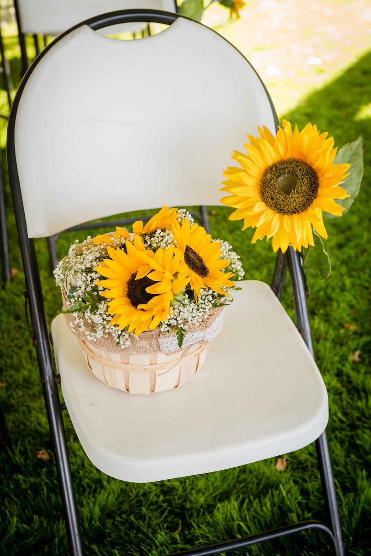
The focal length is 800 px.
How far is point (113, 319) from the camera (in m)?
1.03
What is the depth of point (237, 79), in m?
1.28
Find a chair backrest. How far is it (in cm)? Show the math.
Pixel: (130, 123)
Opposite edges: (10, 167), (257, 76)
Apparent size = √((257 - 10)² + (167 - 76)²) = 263 px
Actual size ≈ 42.1 cm
Depth = focal length · actual size / apparent size = 800 · 42.1 / 263 = 128.1 cm
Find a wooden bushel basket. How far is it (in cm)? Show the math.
Pixel: (146, 368)
Opposite edges: (90, 368), (201, 366)
Apparent size = √((201 - 90)² + (368 - 366)²) = 111 px
Actual size ≈ 15.8 cm
Depth = focal length · actual size / apparent size = 800 · 15.8 / 111 = 113.9 cm
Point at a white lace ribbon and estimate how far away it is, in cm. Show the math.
Pixel: (193, 336)
Opposite edges: (160, 349), (222, 323)
Apparent size = √((222 - 160)² + (349 - 323)²) = 67 px
Actual size ≈ 9.2 cm
Depth = focal length · actual size / apparent size = 800 · 9.2 / 67 = 109.9 cm
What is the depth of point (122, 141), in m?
1.29
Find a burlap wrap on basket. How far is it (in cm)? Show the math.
Pixel: (153, 336)
Opposite edges: (76, 335), (218, 332)
Apparent size = √((218 - 76)² + (335 - 332)²) = 142 px
Actual size ≈ 19.2 cm
Depth = focal length · actual size / apparent size = 800 · 19.2 / 142 = 108.2 cm
